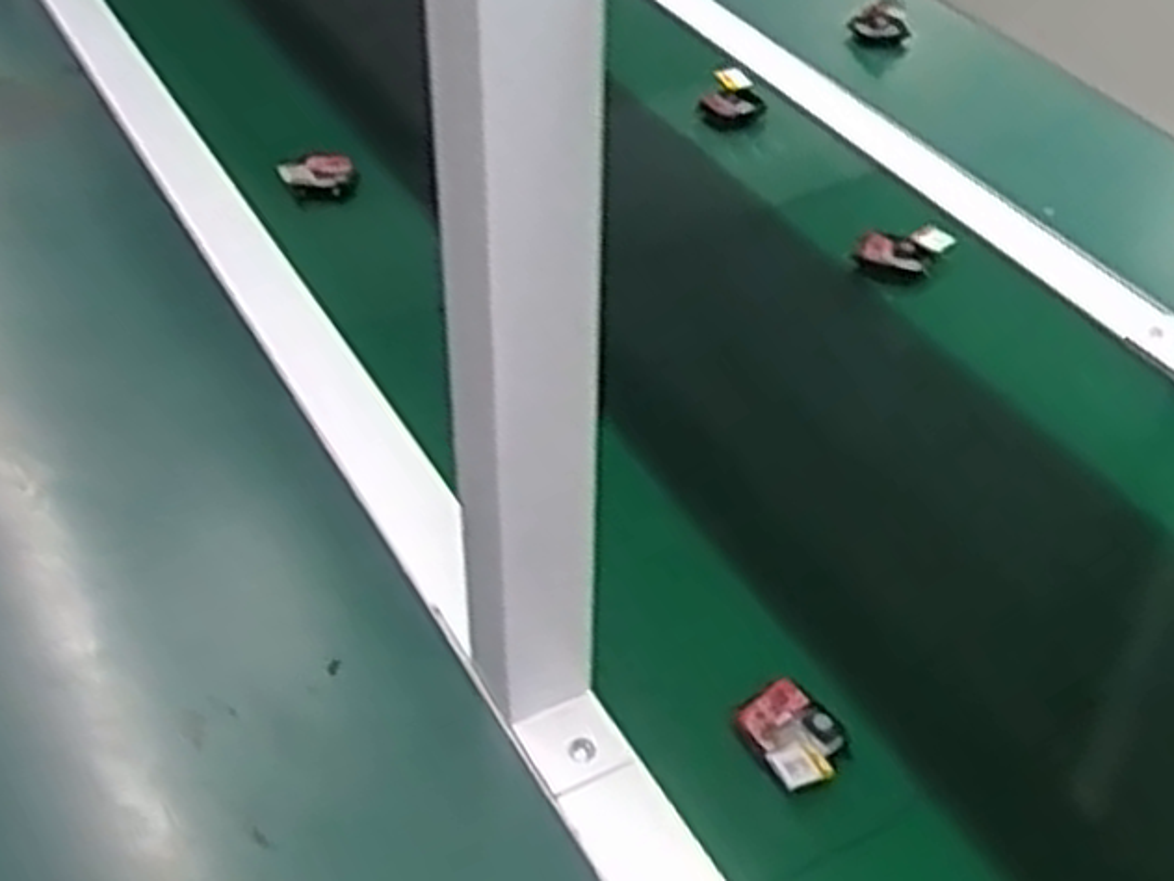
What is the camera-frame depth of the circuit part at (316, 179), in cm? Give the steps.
Edge pixels: (277, 175), (357, 175)
True size across the line of sight ≈ 5.1 cm
Size in the image = 357 − 277 = 80 px
Focal length ≈ 1390 px
Distance = focal length × true size ÷ size in the image = 1390 × 5.1 ÷ 80 = 88.6 cm
